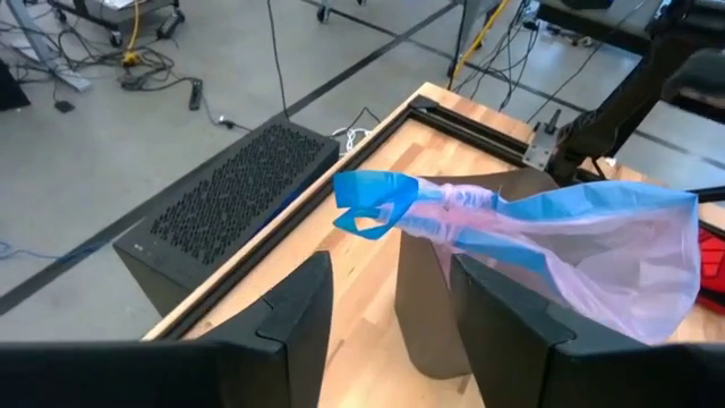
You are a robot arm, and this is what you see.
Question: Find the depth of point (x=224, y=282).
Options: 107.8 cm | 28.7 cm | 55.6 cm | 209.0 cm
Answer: 55.6 cm

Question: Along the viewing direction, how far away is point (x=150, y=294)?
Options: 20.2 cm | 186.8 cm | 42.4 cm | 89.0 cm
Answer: 89.0 cm

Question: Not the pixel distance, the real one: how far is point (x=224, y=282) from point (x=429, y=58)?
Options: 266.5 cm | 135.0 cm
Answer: 266.5 cm

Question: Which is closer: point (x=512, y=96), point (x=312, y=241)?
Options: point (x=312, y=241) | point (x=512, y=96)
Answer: point (x=312, y=241)

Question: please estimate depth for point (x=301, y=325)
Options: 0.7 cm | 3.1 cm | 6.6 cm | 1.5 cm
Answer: 6.6 cm

